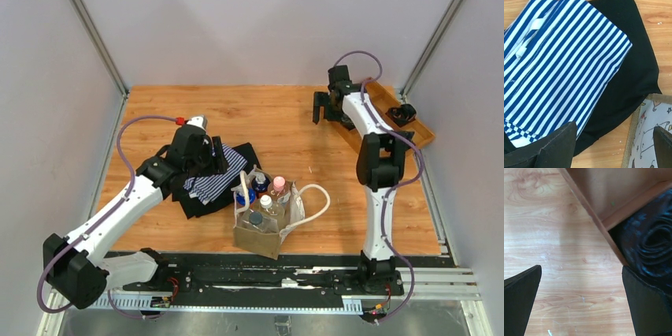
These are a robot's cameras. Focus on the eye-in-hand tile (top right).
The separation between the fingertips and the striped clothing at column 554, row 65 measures 149 millimetres.
